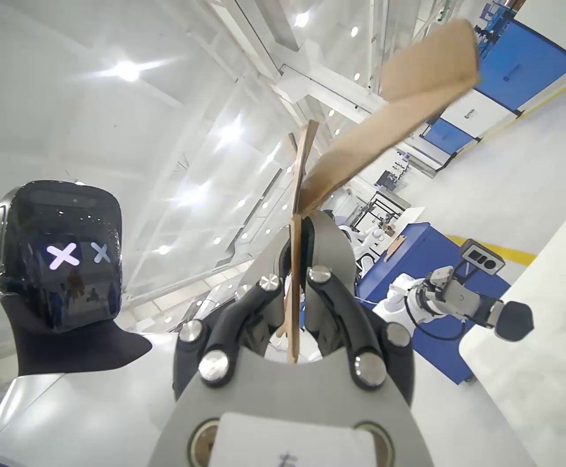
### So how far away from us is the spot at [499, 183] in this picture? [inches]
106.3 inches.

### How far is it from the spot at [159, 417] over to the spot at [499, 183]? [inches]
153.5 inches.

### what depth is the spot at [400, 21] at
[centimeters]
473.4 centimeters.

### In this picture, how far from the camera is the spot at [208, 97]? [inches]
138.7 inches.

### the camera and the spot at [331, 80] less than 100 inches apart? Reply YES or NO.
NO.

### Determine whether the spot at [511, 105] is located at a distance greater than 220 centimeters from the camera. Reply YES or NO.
YES.

